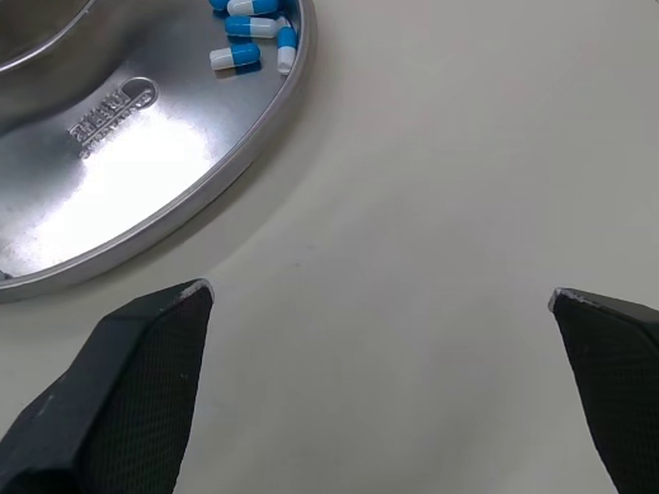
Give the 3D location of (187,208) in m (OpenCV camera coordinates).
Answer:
(-0.045, -0.012, 0.158)

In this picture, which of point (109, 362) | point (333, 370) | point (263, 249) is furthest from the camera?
point (263, 249)

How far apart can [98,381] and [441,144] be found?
15.6 centimetres

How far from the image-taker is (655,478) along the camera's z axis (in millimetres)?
66

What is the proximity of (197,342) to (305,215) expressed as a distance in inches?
3.64

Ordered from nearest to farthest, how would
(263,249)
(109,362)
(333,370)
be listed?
1. (109,362)
2. (333,370)
3. (263,249)

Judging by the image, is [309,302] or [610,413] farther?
[309,302]

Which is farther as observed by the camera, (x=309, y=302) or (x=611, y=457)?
(x=309, y=302)

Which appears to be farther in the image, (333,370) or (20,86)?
(20,86)

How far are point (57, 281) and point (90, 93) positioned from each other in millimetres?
84

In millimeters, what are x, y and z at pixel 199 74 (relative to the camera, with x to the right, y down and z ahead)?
(-51, -68, 199)

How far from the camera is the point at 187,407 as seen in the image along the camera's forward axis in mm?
84

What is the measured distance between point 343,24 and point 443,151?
2.78 inches

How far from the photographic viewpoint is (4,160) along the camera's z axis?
184 mm

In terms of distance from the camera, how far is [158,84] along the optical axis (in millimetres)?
198

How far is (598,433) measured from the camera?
0.269 feet

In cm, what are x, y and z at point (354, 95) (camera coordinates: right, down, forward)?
(1.0, -5.9, 19.6)

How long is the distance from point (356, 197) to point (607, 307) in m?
0.110

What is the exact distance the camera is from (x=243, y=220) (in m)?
0.178

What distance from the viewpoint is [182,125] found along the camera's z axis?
0.191 meters

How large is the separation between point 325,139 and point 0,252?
120 mm

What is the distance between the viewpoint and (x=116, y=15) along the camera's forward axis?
0.207 meters

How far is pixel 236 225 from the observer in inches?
6.97
